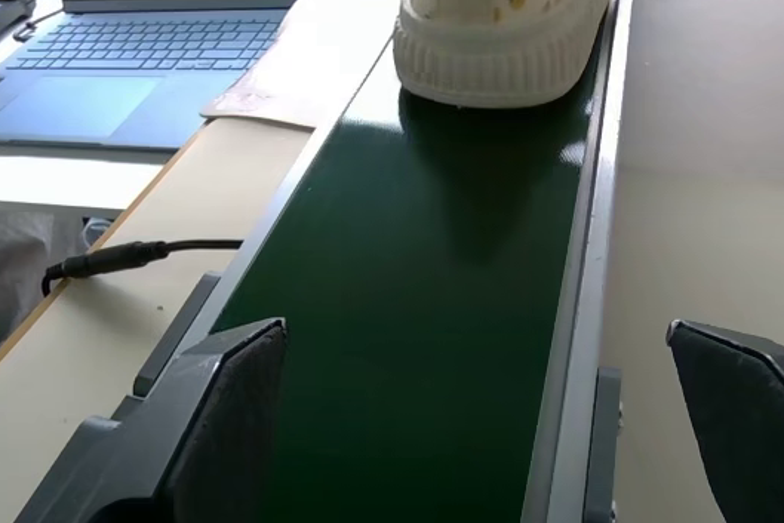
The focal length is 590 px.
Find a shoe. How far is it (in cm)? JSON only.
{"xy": [495, 28], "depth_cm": 17.4}
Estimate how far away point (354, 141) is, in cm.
18.8
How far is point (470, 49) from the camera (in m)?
0.178
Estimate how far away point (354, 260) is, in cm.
15.6
